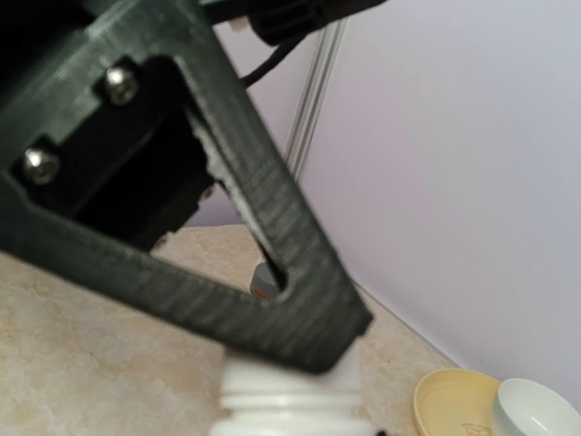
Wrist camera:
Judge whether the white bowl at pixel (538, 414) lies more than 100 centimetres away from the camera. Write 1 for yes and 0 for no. 0
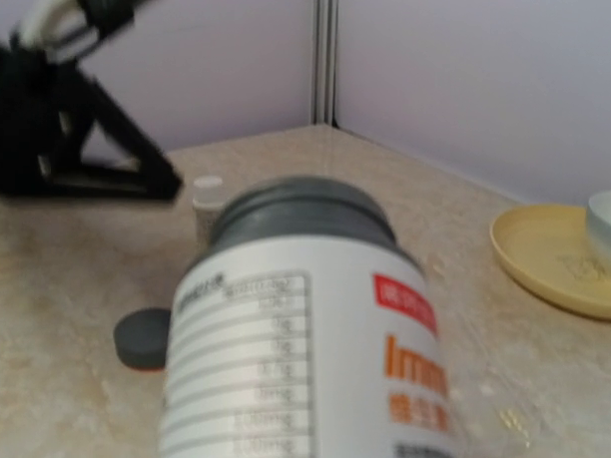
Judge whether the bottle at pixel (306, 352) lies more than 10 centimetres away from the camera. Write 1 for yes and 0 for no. 0
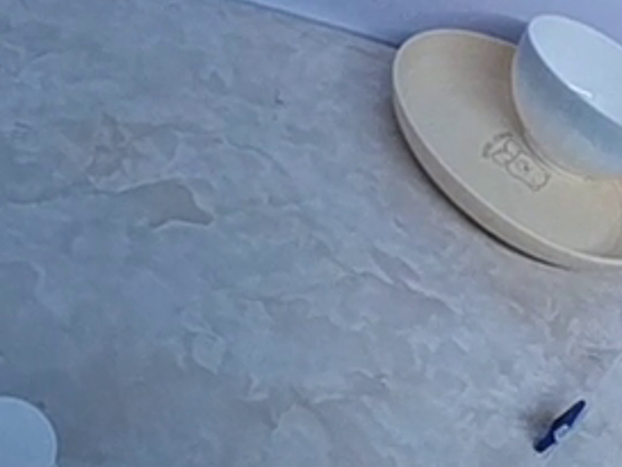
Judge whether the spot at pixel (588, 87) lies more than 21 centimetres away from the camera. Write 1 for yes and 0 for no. 1
